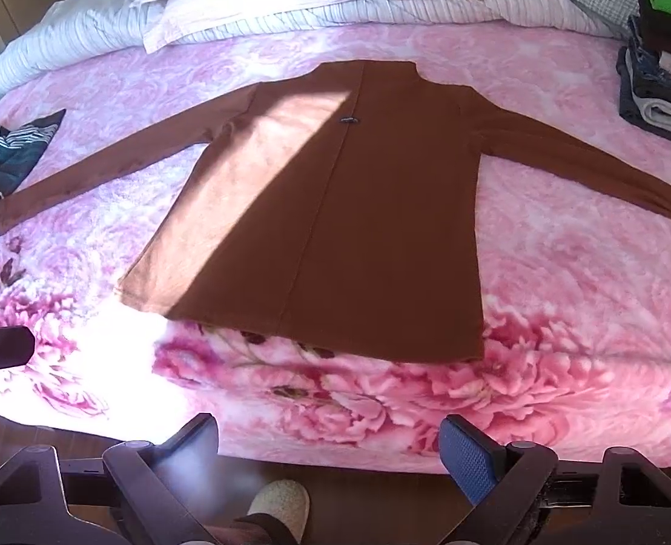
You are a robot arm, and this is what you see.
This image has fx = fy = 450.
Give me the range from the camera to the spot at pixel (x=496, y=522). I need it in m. ~0.062 meters.
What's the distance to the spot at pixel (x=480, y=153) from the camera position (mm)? ~625 millimeters.
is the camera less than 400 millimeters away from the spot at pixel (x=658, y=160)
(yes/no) No.
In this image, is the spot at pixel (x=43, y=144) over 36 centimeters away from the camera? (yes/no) Yes.
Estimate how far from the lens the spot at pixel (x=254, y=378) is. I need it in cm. ~50.0 centimeters.
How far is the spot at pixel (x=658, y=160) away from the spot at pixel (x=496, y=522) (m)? ~0.784 meters.
